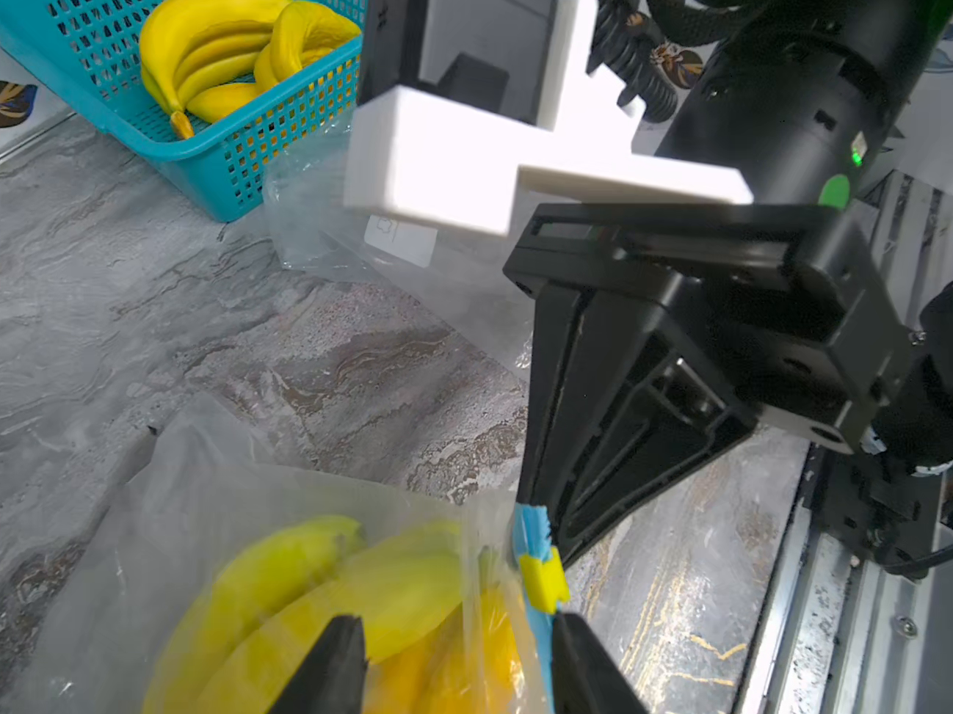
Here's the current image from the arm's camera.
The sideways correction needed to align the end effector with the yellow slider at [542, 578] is 2.1 cm right.
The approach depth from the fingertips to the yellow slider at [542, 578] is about 2.9 cm.
